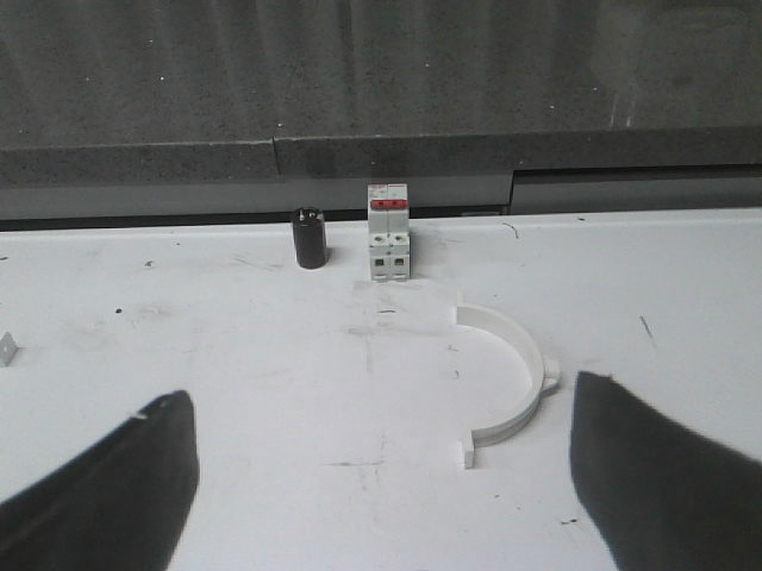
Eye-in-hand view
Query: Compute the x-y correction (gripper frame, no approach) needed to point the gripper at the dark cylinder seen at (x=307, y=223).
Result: 7cm left / 7cm down
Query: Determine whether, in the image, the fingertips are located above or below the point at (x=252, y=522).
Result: above
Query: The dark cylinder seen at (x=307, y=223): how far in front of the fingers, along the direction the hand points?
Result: 40cm
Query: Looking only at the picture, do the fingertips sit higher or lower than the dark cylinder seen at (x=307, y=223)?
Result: lower
